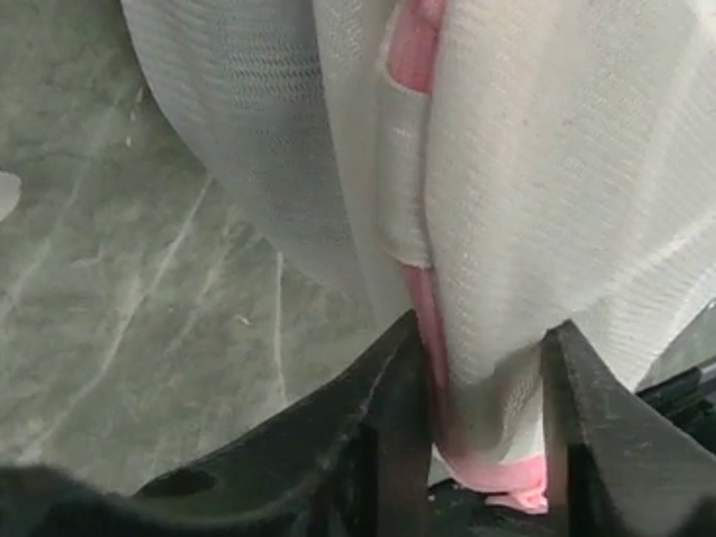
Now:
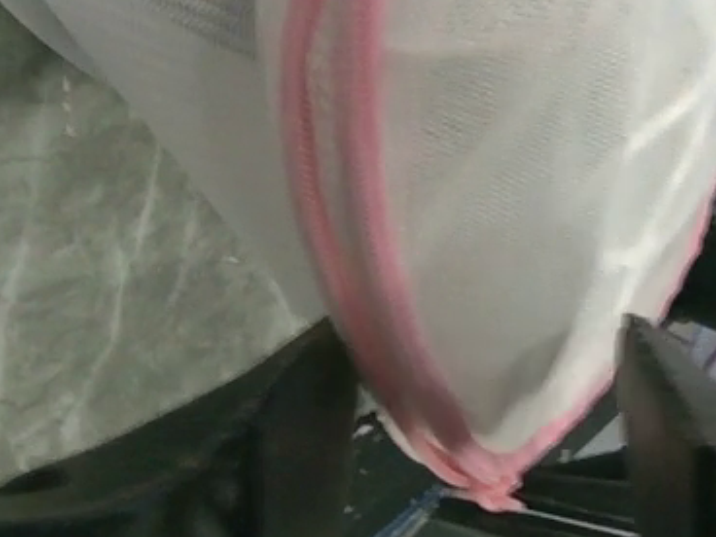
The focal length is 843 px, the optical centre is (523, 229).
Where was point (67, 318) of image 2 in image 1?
[63, 335]
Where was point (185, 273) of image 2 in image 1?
[194, 321]
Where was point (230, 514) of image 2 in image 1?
on the gripper
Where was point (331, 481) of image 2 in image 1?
on the gripper
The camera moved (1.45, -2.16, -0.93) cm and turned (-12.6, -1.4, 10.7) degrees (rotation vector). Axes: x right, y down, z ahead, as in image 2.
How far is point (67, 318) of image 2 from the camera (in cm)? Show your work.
In image 1: (63, 335)
Lens distortion: small
With the camera's turn undone = (63, 335) rotated by (12.6, 1.4, -10.7) degrees = (105, 229)
Shift in y = 229 - 318 = -89 px
Pixels from centre = 229 - 229 = 0 px
Depth = (focal length * move down - pixels from centre * move ahead) / shift = (843 * (-2.16) - 0 * (-0.93)) / (-89) = (-1820.88 - 0) / (-89) = -1820.88 / (-89) = 20.5 cm
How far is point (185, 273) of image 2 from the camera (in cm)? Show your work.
In image 1: (194, 321)
Lens distortion: small
With the camera's turn undone = (194, 321) rotated by (12.6, 1.4, -10.7) degrees = (225, 193)
Shift in y = 193 - 273 = -80 px
Pixels from centre = 193 - 229 = -36 px
Depth = (focal length * move down - pixels from centre * move ahead) / shift = (843 * (-2.16) - (-36) * (-0.93)) / (-80) = (-1820.88 - 33.48) / (-80) = -1854.36 / (-80) = 23.2 cm
